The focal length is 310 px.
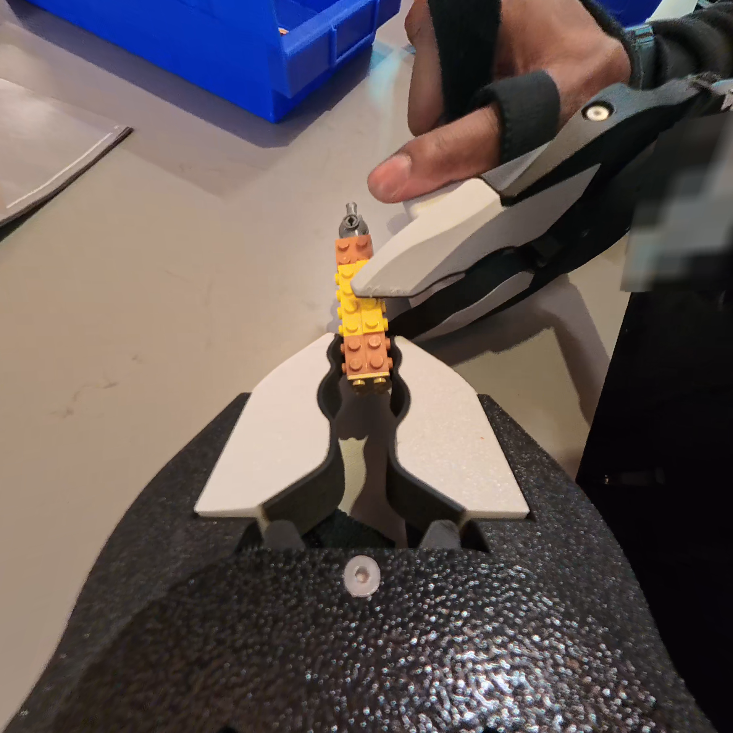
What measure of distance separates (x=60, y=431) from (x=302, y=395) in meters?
0.129

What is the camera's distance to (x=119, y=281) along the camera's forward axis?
0.172 m

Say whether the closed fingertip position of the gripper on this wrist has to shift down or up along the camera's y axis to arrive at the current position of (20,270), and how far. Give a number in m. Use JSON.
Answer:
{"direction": "up", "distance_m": 0.040}

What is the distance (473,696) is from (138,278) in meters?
0.217

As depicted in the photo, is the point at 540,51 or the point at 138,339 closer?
the point at 540,51

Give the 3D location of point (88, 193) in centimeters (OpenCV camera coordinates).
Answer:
(-17.2, -10.7, 19.1)

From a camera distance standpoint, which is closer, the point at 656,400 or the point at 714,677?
the point at 714,677

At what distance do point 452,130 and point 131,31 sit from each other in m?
0.299

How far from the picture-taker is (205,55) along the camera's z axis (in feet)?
0.729

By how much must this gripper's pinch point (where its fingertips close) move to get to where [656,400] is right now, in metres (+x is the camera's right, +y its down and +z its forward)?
(0.159, 0.030, 0.026)

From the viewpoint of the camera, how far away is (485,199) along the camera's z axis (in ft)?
0.331

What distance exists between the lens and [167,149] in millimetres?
217

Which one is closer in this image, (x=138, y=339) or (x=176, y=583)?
(x=176, y=583)

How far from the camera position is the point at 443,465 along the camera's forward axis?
72 mm

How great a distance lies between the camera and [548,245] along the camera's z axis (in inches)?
5.86

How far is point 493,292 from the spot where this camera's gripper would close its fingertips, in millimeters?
69

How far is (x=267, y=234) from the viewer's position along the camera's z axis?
0.662 ft

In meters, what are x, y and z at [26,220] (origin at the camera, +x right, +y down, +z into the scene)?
(-0.195, -0.084, 0.177)

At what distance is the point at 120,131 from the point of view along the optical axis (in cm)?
21.2

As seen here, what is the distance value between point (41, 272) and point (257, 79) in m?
0.191

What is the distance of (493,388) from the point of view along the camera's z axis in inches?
7.23

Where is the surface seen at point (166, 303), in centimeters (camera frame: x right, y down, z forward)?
(-11.1, -3.5, 17.1)

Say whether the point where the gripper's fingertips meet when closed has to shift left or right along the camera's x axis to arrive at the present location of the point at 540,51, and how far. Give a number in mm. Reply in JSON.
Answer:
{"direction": "right", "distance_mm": 69}

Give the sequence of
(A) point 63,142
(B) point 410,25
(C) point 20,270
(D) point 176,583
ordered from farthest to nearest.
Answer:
(A) point 63,142 → (C) point 20,270 → (B) point 410,25 → (D) point 176,583

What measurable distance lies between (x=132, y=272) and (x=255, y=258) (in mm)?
68

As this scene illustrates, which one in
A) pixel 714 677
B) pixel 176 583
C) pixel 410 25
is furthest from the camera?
pixel 410 25

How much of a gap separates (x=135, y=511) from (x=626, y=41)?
22.3cm
